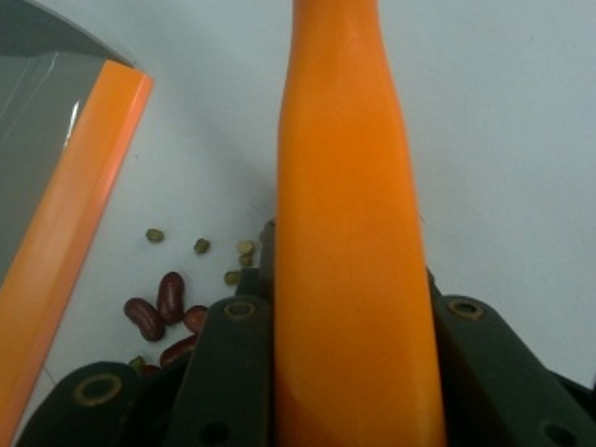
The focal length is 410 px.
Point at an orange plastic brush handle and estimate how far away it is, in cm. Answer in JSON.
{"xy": [356, 356], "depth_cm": 6.3}
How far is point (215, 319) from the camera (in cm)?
7.5
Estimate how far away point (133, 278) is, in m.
0.13
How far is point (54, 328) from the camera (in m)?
0.12
